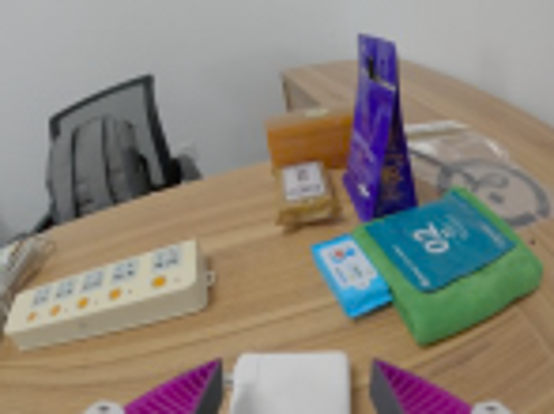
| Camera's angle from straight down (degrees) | 57 |
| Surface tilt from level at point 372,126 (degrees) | 79 |
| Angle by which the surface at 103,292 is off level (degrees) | 2 |
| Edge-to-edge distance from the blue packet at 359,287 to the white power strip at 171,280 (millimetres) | 98 |
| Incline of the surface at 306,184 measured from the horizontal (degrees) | 4 |
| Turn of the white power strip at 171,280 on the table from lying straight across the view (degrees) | 12 |
